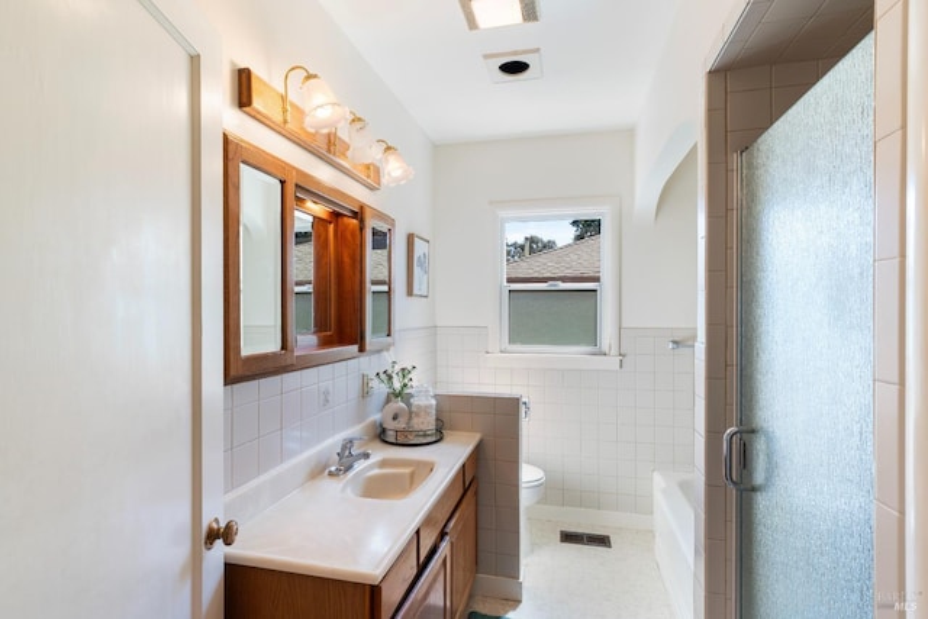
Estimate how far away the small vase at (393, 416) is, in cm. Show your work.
Edges: (394, 397), (394, 430)
Actual span ~ 15.1 cm
Apparent span = 430 - 397 = 33 px
Focal length ~ 460 px
Depth = focal length * actual span / apparent span = 460 * 15.1 / 33 = 210.5 cm
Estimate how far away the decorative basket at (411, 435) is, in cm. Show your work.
Edges: (379, 438), (443, 431)
Actual span ~ 29.4 cm
Apparent span = sqrt((443 - 379)**2 + (438 - 431)**2) = 64 px
Depth = focal length * actual span / apparent span = 460 * 29.4 / 64 = 211.3 cm
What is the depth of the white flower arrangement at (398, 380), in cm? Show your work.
Edges: (374, 376), (413, 376)
Actual span ~ 19.7 cm
Apparent span = 413 - 374 = 39 px
Depth = focal length * actual span / apparent span = 460 * 19.7 / 39 = 232.4 cm
